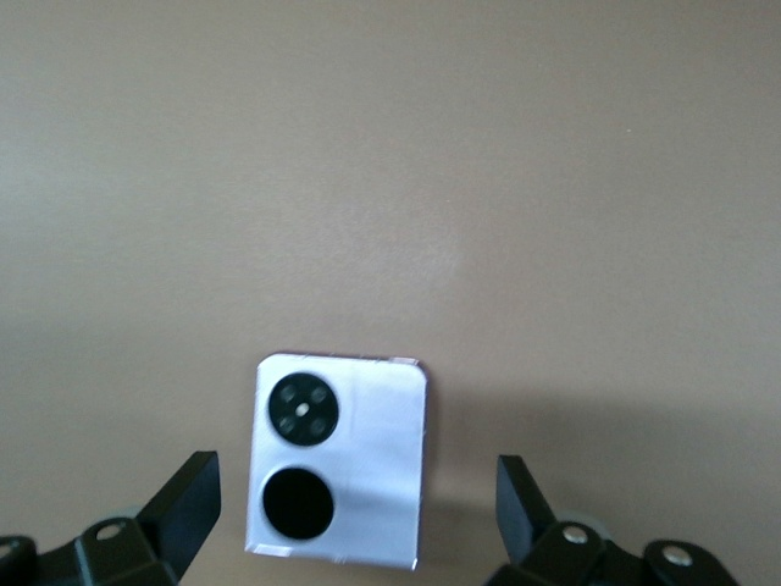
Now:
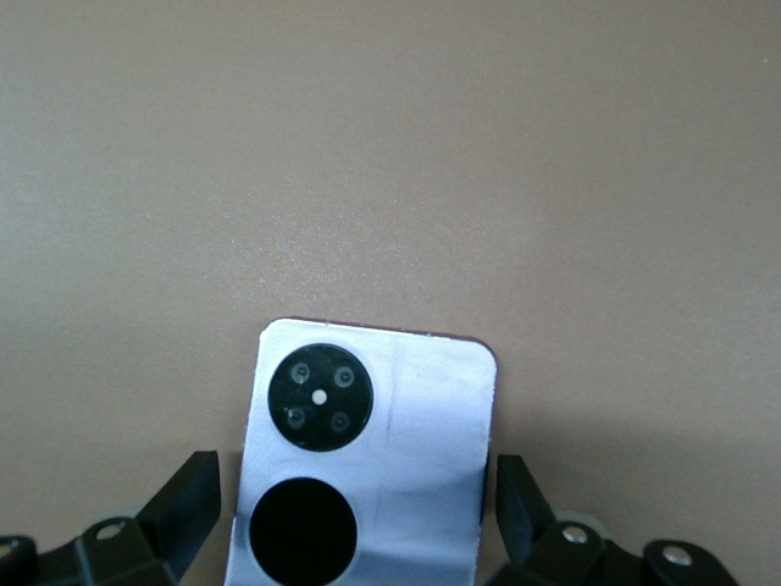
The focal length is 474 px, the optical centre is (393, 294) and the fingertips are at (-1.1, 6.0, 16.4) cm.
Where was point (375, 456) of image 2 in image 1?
[343, 449]
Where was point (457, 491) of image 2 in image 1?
[404, 471]
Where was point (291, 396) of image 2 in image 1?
[282, 410]
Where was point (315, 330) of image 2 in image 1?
[297, 362]
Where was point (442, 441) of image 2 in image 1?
[389, 436]
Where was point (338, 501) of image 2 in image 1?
[319, 482]
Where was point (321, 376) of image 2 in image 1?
[303, 394]
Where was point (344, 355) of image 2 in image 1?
[318, 379]
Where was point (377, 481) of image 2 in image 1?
[346, 467]
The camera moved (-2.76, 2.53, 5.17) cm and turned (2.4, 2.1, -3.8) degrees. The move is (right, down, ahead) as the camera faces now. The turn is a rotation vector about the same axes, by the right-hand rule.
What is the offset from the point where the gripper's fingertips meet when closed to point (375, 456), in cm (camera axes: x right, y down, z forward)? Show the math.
Same point in image 1: (343, 449)
Lens distortion: small
Without the rotation = (343, 449) rotated by (-2.4, -2.1, 3.8) degrees = (313, 468)
Shift in x = 313 - 375 = -62 px
Pixels from centre = 313 - 393 = -80 px
Depth = (focal length * move right - pixels from centre * move ahead) / shift = (474 * (-2.76) - (-80) * 5.17) / (-62) = (-1308.24 - (-413.6)) / (-62) = -894.64 / (-62) = 14.4 cm
Right of the camera = (x - centre x) * depth / focal length = (375 - 393) * 14.4 / 474 = -0.5 cm
Down from the camera = (y - centre y) * depth / focal length = (456 - 294) * 14.4 / 474 = 4.9 cm
Offset = (right, down, depth) - fingertips = (-0.5, 4.9, 14.4) - (-1.1, 6.0, 16.4) = (0.6, -1.1, -2.0) cm
Between the fingers? maybe
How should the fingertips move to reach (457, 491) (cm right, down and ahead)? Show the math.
Same point in image 1: (404, 471)
Lens distortion: small
Without the rotation = (404, 471) rotated by (-2.4, -2.1, 3.8) degrees = (374, 494)
Shift in x = 374 - 457 = -83 px
Pixels from centre = 374 - 393 = -19 px
Depth = (focal length * move right - pixels from centre * move ahead) / shift = (474 * (-2.76) - (-19) * 5.17) / (-83) = (-1308.24 - (-98.23)) / (-83) = -1210.01 / (-83) = 14.6 cm
Right of the camera = (x - centre x) * depth / focal length = (457 - 393) * 14.6 / 474 = 2.0 cm
Down from the camera = (y - centre y) * depth / focal length = (491 - 294) * 14.6 / 474 = 6.1 cm
Offset = (right, down, depth) - fingertips = (2.0, 6.1, 14.6) - (-1.1, 6.0, 16.4) = (3.1, 0.1, -1.8) cm
Between the fingers? maybe
